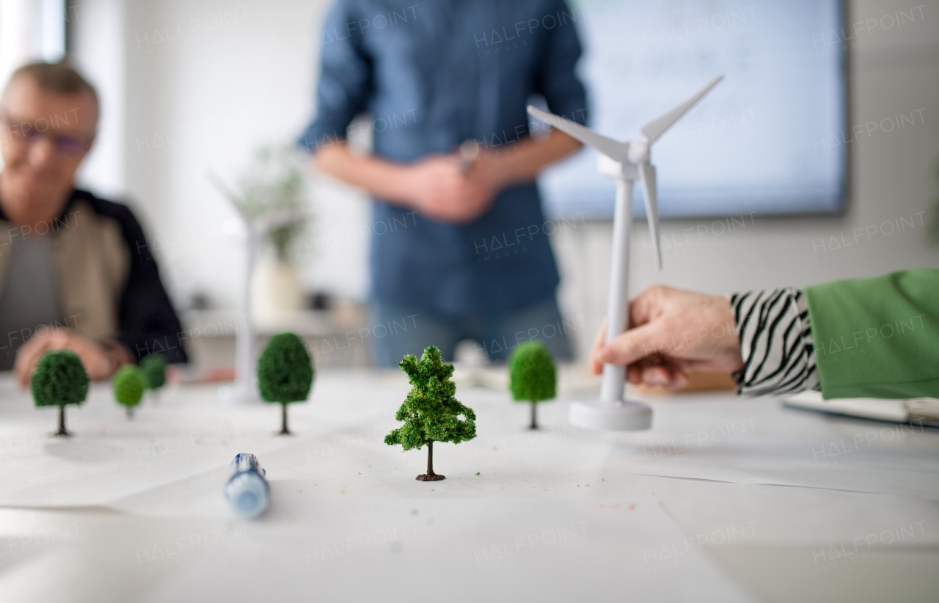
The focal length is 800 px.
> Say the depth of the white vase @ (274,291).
Roughly 201.8 centimetres from the viewpoint.
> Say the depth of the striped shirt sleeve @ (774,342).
Roughly 59.2 centimetres from the viewpoint.
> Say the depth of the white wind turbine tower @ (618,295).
Roughly 62.1 centimetres from the viewpoint.
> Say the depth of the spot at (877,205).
Roughly 195.4 centimetres from the viewpoint.
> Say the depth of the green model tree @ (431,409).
Roughly 50.9 centimetres from the viewpoint.
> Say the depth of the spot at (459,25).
Roughly 124.0 centimetres from the viewpoint.
